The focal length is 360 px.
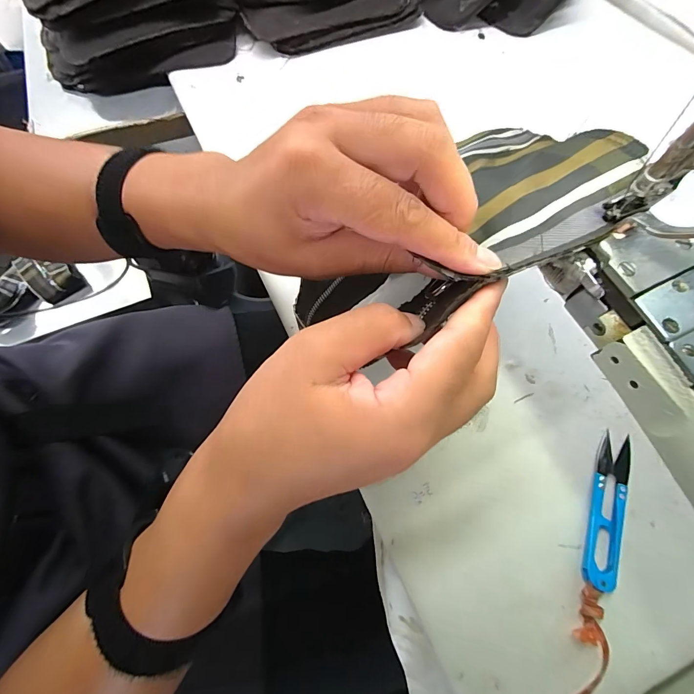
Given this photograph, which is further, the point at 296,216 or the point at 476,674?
the point at 476,674

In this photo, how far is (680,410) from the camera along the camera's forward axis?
146 millimetres

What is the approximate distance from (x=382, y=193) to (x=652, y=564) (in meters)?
0.283

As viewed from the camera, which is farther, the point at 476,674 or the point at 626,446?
the point at 626,446

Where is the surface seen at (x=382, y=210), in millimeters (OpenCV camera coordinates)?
(14, -54, 144)

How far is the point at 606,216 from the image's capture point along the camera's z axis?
160 mm

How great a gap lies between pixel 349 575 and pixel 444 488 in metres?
0.219

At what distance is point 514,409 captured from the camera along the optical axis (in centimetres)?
27.1

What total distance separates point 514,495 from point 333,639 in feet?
0.732

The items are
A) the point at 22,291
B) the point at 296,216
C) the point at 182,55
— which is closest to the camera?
the point at 296,216

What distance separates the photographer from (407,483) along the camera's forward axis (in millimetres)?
255

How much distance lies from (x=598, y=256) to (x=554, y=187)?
40 mm

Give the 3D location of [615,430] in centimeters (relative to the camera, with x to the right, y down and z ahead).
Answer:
(19.6, 6.1, 26.4)

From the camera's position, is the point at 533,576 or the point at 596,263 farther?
the point at 533,576

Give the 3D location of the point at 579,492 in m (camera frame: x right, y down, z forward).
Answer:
(0.159, 0.099, 0.247)

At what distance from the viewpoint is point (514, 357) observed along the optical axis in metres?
0.285

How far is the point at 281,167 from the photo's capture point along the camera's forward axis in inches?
5.59

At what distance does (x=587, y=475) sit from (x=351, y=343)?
0.214 metres

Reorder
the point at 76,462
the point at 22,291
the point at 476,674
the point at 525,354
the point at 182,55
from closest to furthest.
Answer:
1. the point at 476,674
2. the point at 525,354
3. the point at 76,462
4. the point at 182,55
5. the point at 22,291

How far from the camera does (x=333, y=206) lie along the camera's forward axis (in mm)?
144

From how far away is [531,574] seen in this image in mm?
229

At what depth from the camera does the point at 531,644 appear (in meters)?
0.215

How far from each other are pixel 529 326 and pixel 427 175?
19.3 centimetres
